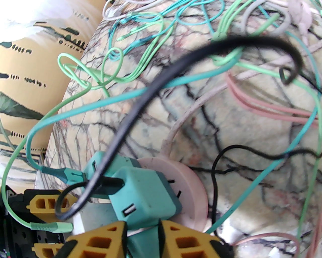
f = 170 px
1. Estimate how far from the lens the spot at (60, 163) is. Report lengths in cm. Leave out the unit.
36
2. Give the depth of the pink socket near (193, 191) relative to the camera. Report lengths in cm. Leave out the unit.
12
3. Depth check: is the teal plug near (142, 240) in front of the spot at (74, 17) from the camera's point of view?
Yes.
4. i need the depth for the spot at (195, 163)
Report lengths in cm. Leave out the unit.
15
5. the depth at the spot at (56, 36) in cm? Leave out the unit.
40
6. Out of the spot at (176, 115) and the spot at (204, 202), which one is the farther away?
spot at (176, 115)
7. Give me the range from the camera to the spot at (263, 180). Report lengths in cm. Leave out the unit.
11
